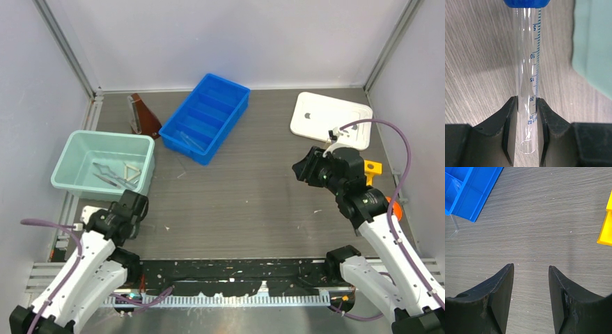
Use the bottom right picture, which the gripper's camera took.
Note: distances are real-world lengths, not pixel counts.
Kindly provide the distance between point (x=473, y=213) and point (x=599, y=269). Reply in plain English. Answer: The segment joining point (x=473, y=213) and point (x=599, y=269) has a length of 358 mm.
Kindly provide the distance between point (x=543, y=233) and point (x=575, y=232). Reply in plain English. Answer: The segment joining point (x=543, y=233) and point (x=575, y=232) has a length of 74 mm.
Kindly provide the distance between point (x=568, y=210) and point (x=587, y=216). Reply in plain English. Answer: The segment joining point (x=568, y=210) and point (x=587, y=216) has a length of 44 mm.
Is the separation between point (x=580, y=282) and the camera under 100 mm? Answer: no
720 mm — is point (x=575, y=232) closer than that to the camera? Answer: yes
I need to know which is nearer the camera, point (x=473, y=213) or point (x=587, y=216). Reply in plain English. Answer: Of point (x=473, y=213) and point (x=587, y=216), nearest the camera position is point (x=587, y=216).
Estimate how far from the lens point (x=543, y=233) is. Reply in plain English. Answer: In camera coordinates, point (x=543, y=233) has a depth of 351 mm.
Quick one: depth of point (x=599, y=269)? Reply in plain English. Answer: Point (x=599, y=269) is at a depth of 289 mm.
